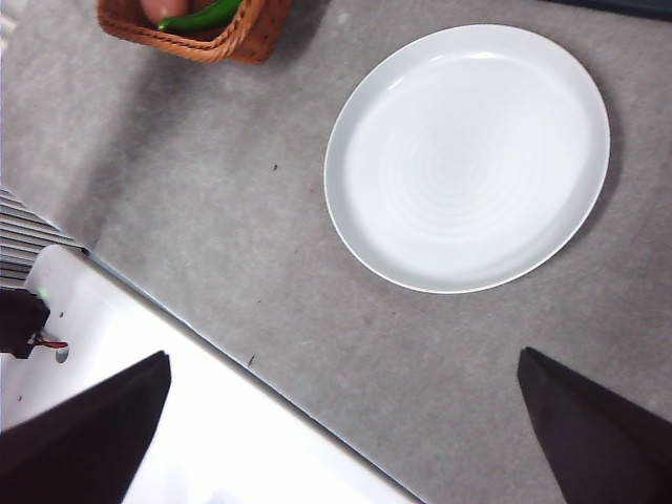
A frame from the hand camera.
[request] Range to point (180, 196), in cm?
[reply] 43.5 cm.
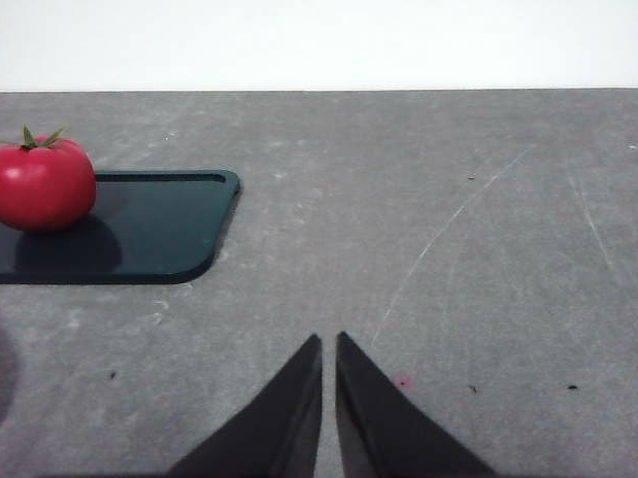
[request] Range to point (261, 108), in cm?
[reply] 62.2 cm.
